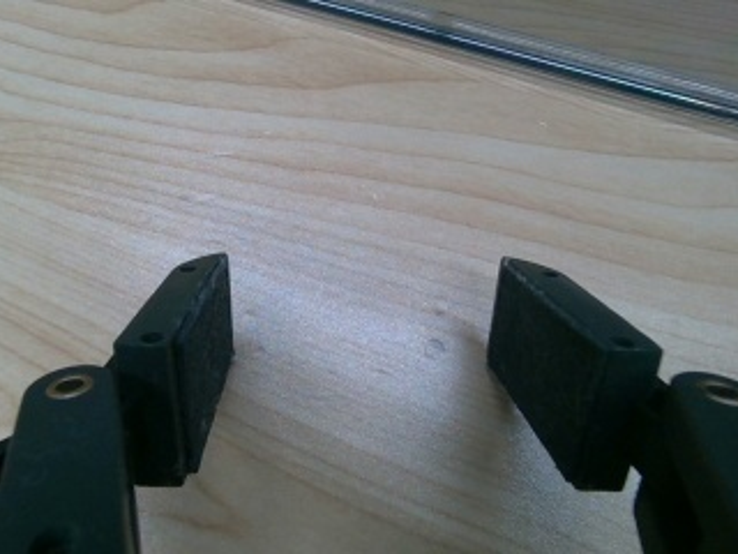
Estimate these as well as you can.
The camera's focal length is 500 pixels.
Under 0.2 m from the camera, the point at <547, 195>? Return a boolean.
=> True
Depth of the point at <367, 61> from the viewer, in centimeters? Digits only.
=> 15.3
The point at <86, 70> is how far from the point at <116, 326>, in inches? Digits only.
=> 3.5
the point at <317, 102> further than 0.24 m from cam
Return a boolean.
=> False
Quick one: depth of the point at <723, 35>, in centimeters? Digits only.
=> 16.9
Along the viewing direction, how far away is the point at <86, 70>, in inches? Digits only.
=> 5.6
